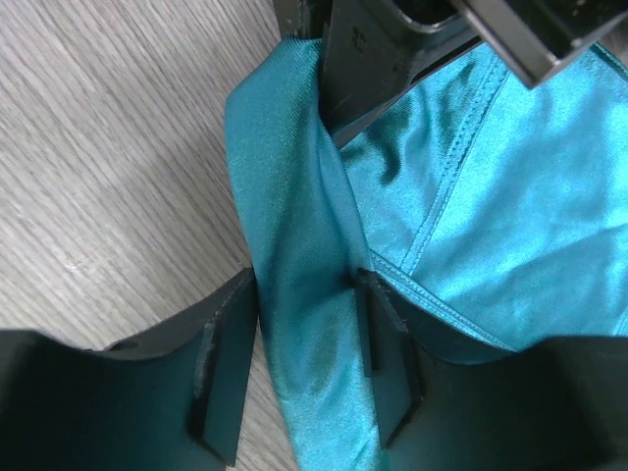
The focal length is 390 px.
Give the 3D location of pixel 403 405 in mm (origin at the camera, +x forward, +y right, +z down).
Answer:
(80, 18, 36)

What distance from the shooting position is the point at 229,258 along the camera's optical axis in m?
0.149

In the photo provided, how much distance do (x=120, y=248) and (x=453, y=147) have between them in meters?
0.141

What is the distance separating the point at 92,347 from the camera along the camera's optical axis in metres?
0.140

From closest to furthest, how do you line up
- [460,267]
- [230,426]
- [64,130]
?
[230,426]
[64,130]
[460,267]

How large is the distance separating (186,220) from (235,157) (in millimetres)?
33

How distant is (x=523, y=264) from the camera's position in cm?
19.2

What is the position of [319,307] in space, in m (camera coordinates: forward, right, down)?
(0.151, 0.002, 0.029)

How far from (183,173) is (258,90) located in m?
0.043

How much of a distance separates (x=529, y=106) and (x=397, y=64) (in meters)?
0.142

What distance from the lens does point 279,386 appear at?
159 mm

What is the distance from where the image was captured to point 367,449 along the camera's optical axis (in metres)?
0.177

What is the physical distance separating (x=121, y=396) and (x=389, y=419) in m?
0.068

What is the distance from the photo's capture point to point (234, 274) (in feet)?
0.494

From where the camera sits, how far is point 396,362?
3.43 inches

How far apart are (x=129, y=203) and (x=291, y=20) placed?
8.3 centimetres

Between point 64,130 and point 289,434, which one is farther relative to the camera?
point 289,434

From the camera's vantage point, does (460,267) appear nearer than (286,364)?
No

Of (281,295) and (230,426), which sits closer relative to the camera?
(230,426)

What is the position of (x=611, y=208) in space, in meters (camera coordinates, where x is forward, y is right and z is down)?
(0.205, 0.160, -0.014)

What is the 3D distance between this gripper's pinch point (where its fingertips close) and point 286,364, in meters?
0.035

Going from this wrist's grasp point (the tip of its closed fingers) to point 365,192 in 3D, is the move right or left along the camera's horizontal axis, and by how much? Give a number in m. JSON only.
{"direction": "right", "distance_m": 0.023}

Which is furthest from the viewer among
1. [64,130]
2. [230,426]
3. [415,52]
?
[64,130]

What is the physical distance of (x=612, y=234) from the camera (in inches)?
8.23

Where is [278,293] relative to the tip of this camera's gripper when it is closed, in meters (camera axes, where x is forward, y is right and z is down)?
(-0.007, -0.011, 0.004)

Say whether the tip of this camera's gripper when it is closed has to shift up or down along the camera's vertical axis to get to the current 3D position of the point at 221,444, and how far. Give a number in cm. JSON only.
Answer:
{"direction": "down", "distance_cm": 3.4}

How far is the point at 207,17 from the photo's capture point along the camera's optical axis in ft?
0.438
